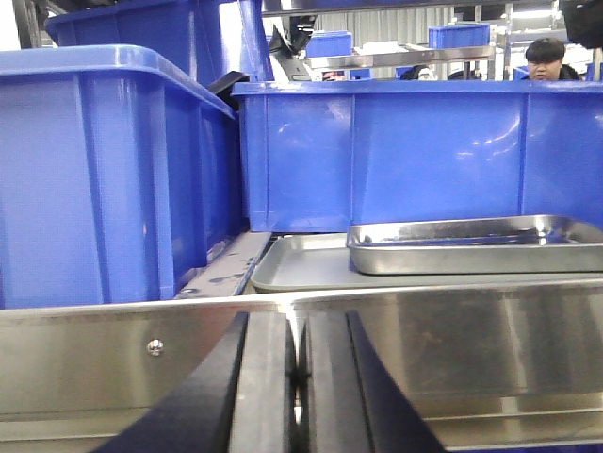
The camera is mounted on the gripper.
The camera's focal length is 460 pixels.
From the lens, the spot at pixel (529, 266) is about 15.2 inches away.
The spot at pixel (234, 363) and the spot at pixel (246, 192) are 18.9 inches apart.
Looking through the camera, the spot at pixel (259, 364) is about 3.5 inches away.
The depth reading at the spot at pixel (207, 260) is 16.3 inches.
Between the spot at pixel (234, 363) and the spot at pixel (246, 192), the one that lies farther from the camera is the spot at pixel (246, 192).
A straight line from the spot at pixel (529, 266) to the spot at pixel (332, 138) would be 9.9 inches long.
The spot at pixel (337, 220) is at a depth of 21.9 inches.
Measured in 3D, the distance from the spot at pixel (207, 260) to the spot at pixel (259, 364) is 13.1 inches.
